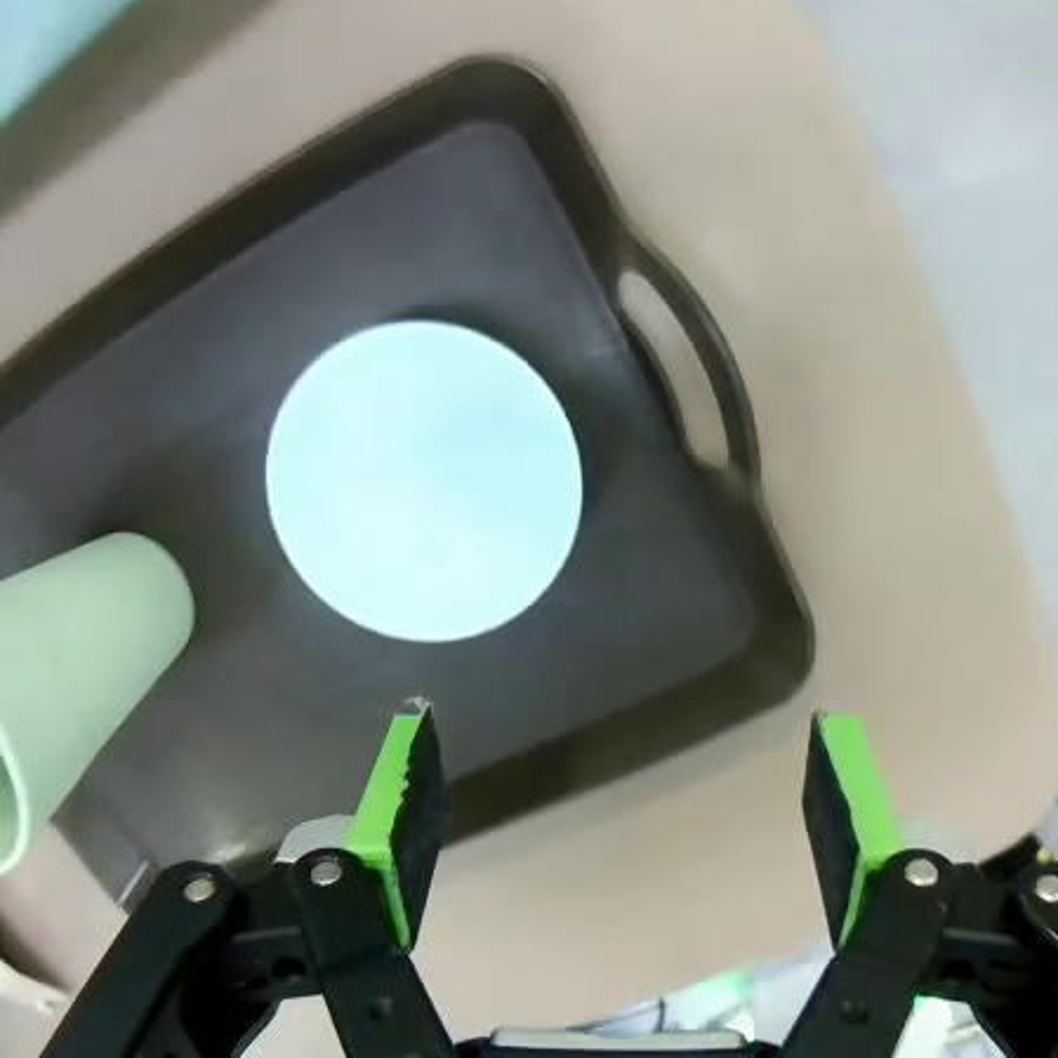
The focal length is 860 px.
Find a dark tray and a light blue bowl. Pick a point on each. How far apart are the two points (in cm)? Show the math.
Dark tray: pixel (458, 203), depth: about 32.6 cm
Light blue bowl: pixel (422, 446), depth: about 30.1 cm
Difference across the image: about 10.0 cm
Depth difference = 32.6 - 30.1 = 2.5 cm
Distance = sqrt(difference across the image^2 + depth difference^2) = sqrt(10.0^2 + 2.5^2) = 10.3 cm
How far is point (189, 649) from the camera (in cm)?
36.8
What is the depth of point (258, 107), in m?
0.315
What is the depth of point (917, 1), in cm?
111.4
